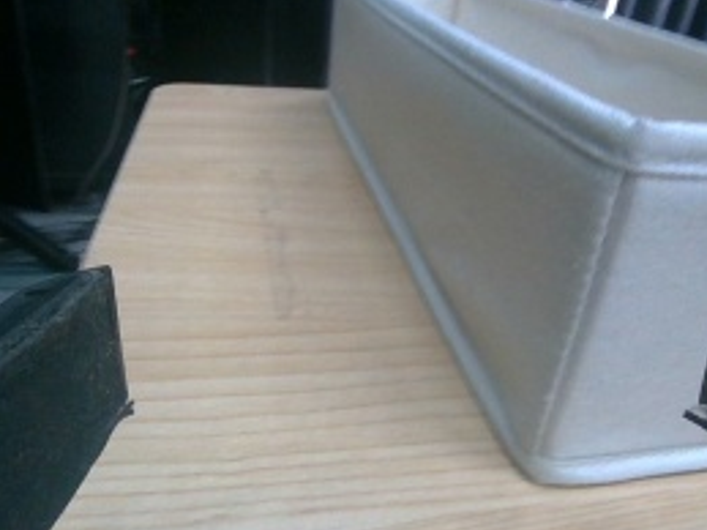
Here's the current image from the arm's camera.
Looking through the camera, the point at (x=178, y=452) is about 169 millimeters away.
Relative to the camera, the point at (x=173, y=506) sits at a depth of 154 millimeters.
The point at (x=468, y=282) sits 212 millimeters from the camera.
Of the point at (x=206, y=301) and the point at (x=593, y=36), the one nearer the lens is the point at (x=206, y=301).
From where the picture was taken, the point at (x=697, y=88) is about 251 millimeters away.
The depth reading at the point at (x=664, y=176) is 130 millimeters.
